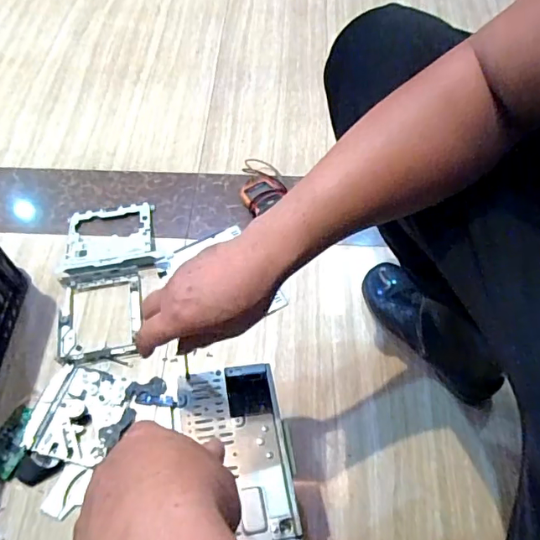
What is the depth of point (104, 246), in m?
0.816
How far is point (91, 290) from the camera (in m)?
0.749
